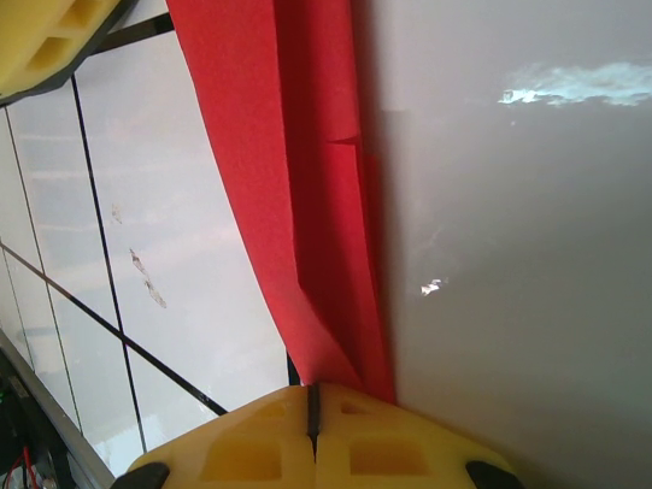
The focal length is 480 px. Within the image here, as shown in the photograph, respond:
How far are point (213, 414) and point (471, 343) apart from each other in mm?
93

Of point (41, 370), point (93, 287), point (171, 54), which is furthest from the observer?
point (41, 370)

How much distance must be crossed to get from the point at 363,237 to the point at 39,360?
1.072 feet

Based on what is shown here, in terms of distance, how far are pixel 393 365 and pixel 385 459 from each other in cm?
1.5

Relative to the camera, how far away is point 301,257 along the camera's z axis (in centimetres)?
8.1

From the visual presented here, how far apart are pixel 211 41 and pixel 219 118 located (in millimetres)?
13

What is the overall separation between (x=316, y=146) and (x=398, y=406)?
1.82 inches

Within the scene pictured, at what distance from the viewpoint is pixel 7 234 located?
0.29 m

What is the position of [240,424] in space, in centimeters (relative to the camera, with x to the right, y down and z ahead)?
(-1.3, 2.8, 7.4)

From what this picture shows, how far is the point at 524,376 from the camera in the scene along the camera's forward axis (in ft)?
0.21

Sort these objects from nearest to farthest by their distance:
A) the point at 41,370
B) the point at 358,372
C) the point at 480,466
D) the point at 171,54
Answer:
the point at 480,466
the point at 358,372
the point at 171,54
the point at 41,370

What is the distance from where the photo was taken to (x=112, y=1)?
0.317 feet

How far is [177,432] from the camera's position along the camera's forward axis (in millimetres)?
161

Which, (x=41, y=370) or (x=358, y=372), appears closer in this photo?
(x=358, y=372)

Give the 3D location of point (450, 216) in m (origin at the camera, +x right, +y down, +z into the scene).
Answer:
(0.017, -0.004, 0.066)

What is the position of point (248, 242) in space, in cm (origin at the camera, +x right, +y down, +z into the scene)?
(-1.5, 0.0, 9.0)

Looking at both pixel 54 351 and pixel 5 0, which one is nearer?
pixel 5 0

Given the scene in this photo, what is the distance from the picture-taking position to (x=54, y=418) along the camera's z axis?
32.4 cm

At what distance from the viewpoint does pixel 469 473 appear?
61 millimetres

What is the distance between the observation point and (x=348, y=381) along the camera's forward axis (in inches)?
3.36

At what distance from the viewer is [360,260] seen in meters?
0.07

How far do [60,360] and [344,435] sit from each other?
25.3 cm

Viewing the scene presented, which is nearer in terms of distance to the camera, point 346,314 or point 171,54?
point 346,314
